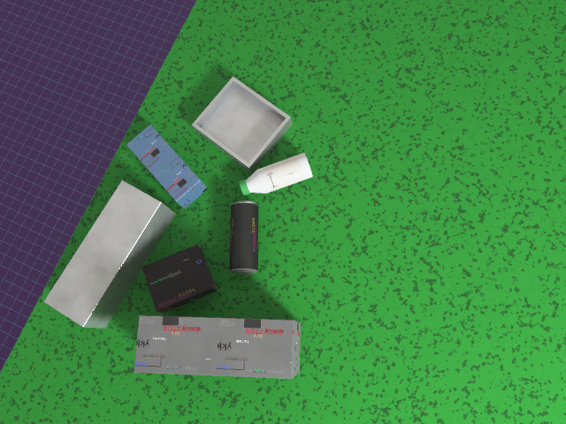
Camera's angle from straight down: 15°
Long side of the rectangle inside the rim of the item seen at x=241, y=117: 14cm
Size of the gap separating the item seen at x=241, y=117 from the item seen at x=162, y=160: 6cm
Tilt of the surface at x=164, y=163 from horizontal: 0°
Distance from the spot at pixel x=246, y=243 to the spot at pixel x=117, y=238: 23cm
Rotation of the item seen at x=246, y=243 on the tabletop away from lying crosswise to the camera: 90°
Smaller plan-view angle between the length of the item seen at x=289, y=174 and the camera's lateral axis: 19°
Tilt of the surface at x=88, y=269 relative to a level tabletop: 0°
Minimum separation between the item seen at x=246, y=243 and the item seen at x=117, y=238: 12cm
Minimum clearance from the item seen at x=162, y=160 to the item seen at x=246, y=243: 7cm
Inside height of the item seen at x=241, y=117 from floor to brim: 3cm
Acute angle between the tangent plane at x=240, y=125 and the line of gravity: 90°
